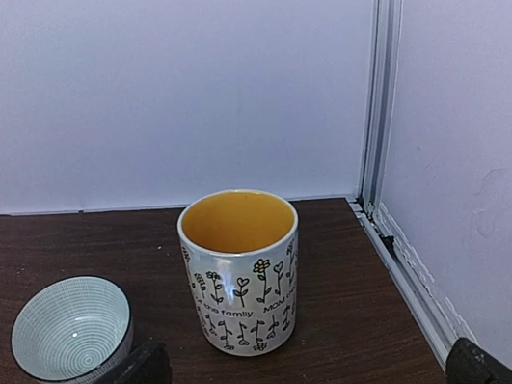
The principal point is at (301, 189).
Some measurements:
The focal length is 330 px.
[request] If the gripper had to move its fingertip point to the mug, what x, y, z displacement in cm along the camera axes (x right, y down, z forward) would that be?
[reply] (-5.6, -1.5, 18.2)
